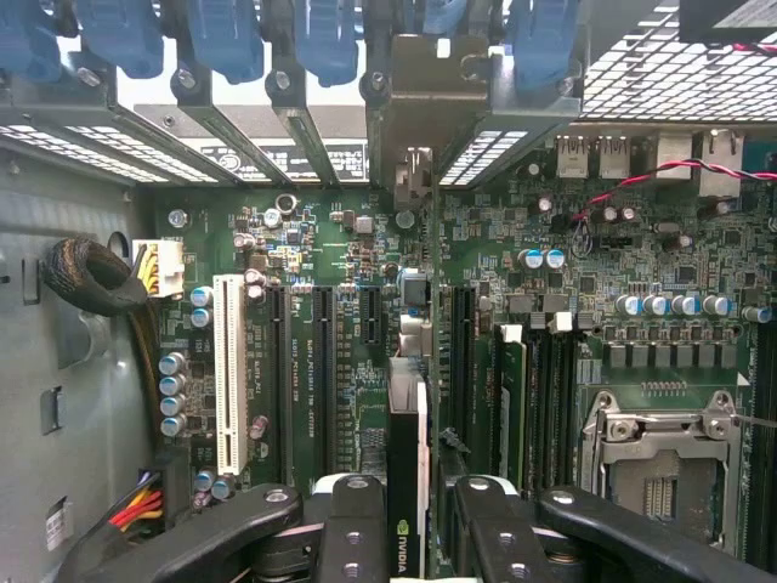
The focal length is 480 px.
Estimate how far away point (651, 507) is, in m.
0.223
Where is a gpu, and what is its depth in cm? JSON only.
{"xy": [407, 425], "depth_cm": 12.3}
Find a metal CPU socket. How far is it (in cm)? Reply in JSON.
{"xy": [662, 456], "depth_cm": 22.1}
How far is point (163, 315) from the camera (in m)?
0.211
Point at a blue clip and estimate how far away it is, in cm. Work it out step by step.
Position in the image: (329, 37)
Opposite edges: (295, 44), (356, 42)
Apparent size = sqrt((356 - 295)**2 + (44 - 42)**2) = 61 px
True size ~ 1.2 cm
Distance from the camera = focal length * true size / apparent size = 480 * 1.2 / 61 = 9.4 cm
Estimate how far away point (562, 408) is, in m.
0.218
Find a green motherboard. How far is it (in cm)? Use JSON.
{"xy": [341, 243], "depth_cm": 21.3}
